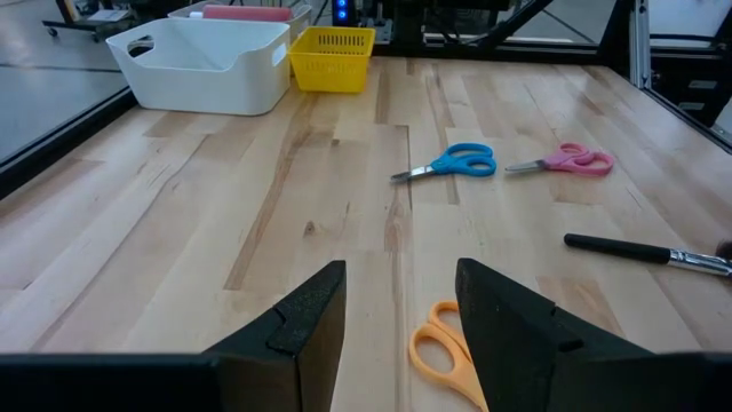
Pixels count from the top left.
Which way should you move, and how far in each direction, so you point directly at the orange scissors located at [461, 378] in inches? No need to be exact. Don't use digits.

right by two inches; down by four inches

